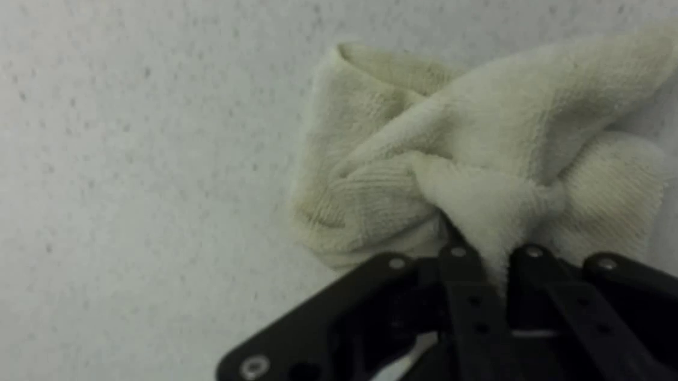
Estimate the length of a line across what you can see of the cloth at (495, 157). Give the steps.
True size ≈ 12.7 cm
Edge pixels: (294, 175), (654, 144)
Apparent size = √((654 - 294)² + (175 - 144)²) = 361 px
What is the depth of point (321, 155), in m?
0.16
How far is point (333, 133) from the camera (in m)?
0.16
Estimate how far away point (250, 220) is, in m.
0.20
